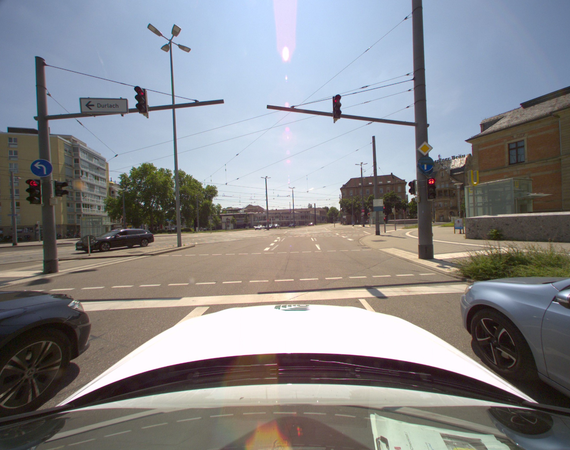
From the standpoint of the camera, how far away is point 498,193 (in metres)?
18.1

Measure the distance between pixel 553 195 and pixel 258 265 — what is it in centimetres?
3077

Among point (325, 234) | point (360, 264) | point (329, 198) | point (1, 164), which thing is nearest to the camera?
point (360, 264)

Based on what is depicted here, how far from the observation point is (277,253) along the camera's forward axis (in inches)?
453

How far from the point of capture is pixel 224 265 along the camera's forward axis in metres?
8.33

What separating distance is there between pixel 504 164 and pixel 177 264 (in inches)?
1339

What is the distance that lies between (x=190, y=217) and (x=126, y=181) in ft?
61.9

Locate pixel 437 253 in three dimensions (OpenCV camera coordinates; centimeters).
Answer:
(649, 129, 933)

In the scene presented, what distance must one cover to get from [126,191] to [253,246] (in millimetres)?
59958

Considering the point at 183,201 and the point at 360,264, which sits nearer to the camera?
the point at 360,264

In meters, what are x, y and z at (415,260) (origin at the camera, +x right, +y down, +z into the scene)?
(4.93, 1.41, 8.30)

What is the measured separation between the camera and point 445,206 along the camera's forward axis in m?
77.5

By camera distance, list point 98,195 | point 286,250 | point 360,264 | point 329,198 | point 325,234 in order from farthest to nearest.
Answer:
point 98,195
point 329,198
point 325,234
point 286,250
point 360,264

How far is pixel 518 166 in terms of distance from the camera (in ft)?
76.1

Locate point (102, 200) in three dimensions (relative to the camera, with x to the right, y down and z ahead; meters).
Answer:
(-47.36, -5.84, 54.16)

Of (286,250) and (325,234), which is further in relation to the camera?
(325,234)

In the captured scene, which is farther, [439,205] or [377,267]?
[439,205]

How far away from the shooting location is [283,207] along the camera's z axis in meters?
56.4

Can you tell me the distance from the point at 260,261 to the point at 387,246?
824 cm

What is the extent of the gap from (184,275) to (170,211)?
2592 inches

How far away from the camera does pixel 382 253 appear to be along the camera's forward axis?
10.6 metres

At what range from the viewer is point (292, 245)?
15.2 m

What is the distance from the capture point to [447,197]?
77.4 metres
